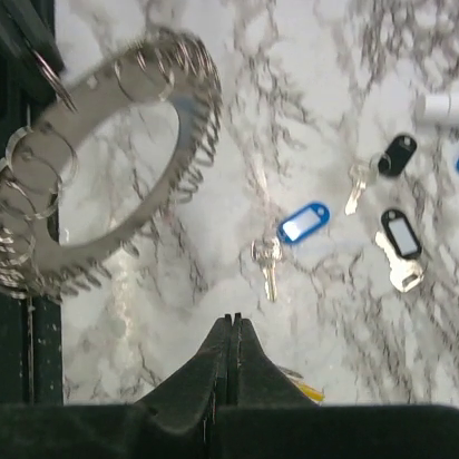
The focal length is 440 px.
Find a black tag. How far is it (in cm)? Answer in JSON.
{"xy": [399, 153], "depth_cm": 38.1}
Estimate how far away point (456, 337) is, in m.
0.344
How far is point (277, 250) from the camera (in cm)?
36.1
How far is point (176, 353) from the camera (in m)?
0.338
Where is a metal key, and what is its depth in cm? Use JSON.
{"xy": [265, 250], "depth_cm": 36.1}
